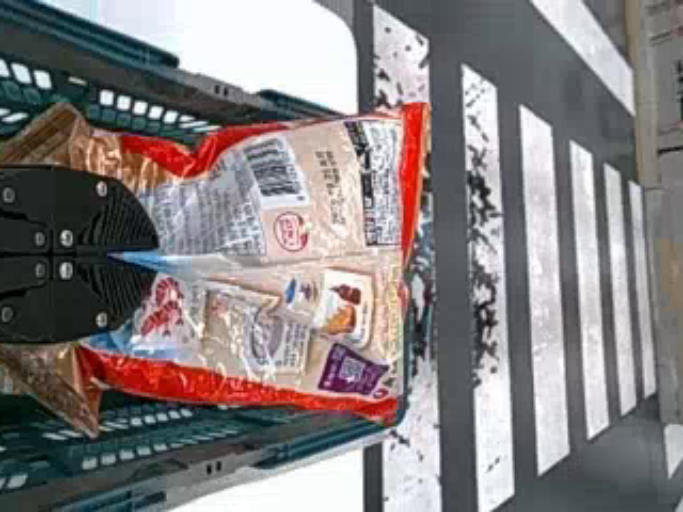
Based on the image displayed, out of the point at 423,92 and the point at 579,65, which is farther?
the point at 579,65

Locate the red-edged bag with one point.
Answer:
(321, 265)

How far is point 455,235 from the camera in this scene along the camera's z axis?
226.8 centimetres

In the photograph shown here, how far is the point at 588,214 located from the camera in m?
3.885

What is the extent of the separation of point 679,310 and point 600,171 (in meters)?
2.899

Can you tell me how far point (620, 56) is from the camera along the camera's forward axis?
5.136m

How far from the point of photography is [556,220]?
3.320 m

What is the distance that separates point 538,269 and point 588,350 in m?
1.076

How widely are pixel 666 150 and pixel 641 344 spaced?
225.2 centimetres

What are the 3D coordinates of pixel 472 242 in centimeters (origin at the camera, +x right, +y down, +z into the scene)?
(65.4, -7.0, 239.5)

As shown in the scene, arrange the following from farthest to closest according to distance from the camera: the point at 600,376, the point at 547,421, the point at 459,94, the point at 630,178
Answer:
1. the point at 630,178
2. the point at 600,376
3. the point at 547,421
4. the point at 459,94

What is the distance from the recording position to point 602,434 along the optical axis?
148.68 inches

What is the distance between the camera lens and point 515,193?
2.823 meters

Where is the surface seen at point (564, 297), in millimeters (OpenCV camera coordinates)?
(1533, 288, 3331)

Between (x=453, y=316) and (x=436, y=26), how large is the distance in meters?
1.406

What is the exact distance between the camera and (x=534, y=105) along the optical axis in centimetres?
317.8

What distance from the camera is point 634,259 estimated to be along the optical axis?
16.314ft

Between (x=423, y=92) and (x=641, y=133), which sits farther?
(x=641, y=133)
